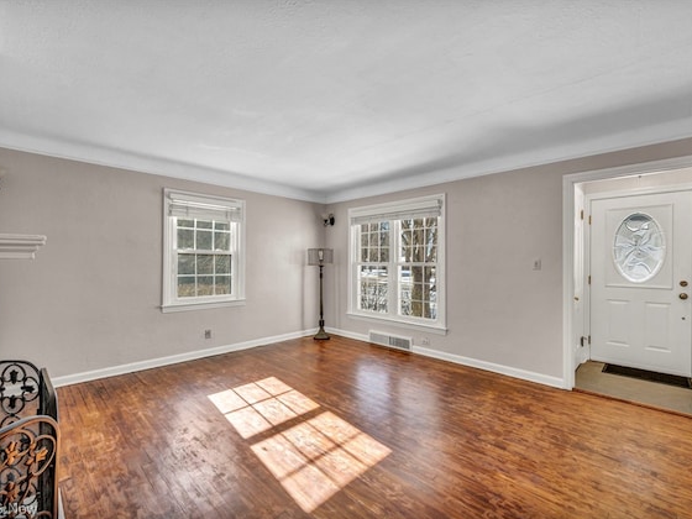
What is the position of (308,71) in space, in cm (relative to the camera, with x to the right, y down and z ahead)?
(-23, -120, 226)

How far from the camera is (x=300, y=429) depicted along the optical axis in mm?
2757

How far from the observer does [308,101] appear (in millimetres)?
2691

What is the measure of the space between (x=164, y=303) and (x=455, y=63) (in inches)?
161

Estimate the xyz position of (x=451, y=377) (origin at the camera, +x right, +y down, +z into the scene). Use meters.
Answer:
(1.19, 1.31, 3.85)

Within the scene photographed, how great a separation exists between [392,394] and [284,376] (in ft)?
4.17

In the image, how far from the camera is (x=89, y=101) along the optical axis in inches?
111

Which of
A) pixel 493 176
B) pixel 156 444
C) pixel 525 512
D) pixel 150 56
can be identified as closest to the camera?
pixel 525 512

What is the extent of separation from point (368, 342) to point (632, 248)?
3733mm

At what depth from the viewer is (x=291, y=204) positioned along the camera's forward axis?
575cm

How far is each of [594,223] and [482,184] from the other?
172 centimetres

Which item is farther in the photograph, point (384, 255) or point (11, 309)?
point (384, 255)

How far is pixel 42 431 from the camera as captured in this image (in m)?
1.47

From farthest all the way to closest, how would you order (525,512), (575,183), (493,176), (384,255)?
(384,255) → (493,176) → (575,183) → (525,512)

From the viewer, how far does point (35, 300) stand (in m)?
3.65

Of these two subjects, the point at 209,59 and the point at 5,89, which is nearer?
the point at 209,59

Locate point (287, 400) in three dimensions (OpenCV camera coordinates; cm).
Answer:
(-54, 132, 331)

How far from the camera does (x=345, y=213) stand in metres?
5.92

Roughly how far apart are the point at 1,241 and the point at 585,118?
384 centimetres

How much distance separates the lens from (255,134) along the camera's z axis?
3.38 metres

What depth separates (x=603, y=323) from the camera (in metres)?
4.40

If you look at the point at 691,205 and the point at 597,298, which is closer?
the point at 691,205

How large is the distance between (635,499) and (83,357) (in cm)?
486
